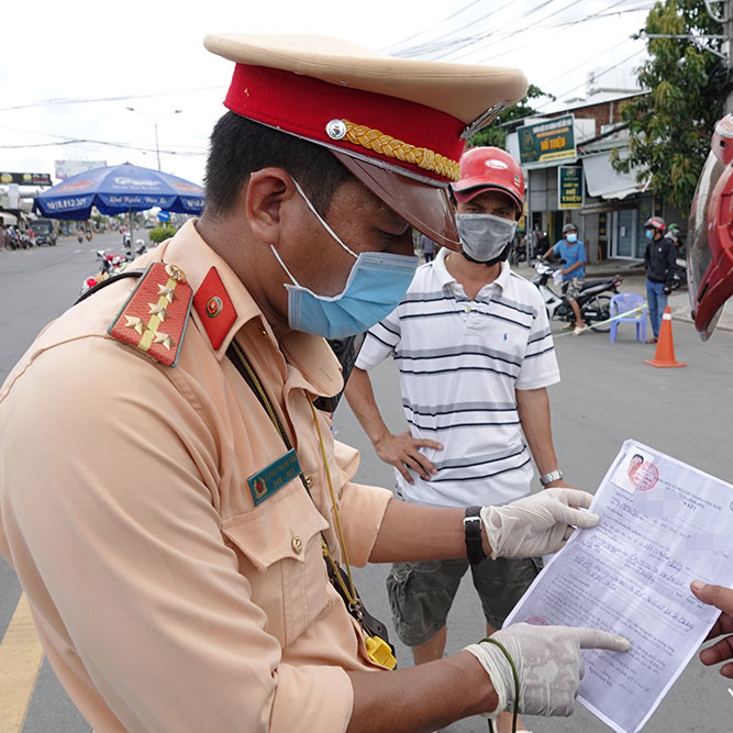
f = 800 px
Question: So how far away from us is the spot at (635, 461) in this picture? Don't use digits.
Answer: Eighty-six centimetres

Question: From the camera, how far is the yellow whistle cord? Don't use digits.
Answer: Eighty centimetres

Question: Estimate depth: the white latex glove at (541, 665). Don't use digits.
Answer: Seventy-four centimetres

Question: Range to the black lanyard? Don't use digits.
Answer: Seventy-five centimetres

